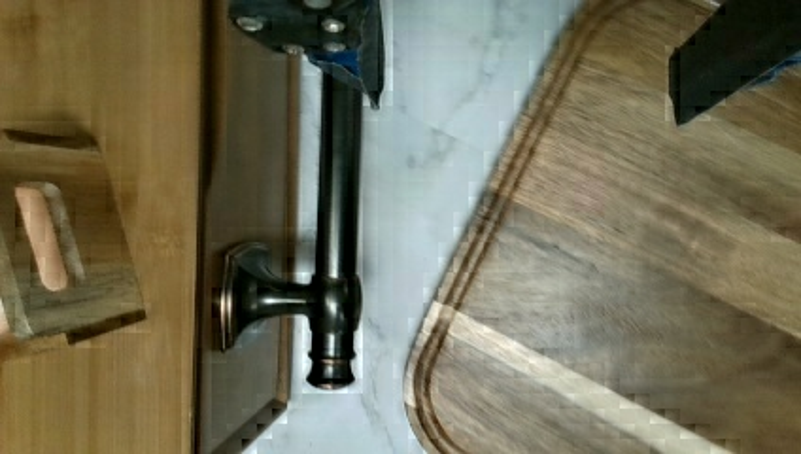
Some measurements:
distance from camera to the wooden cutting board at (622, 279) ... 13.0 inches
